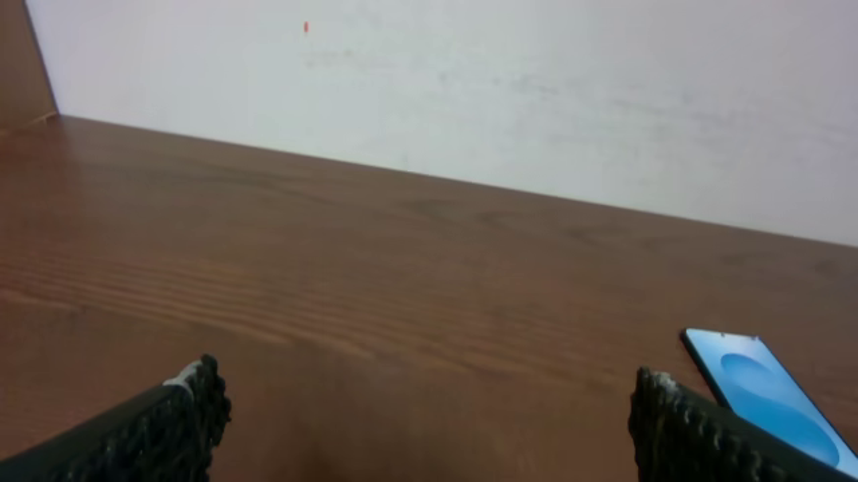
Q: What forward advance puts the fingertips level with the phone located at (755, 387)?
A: 18.2 cm
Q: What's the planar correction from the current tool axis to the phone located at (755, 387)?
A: Right 25.3 cm, down 17.9 cm
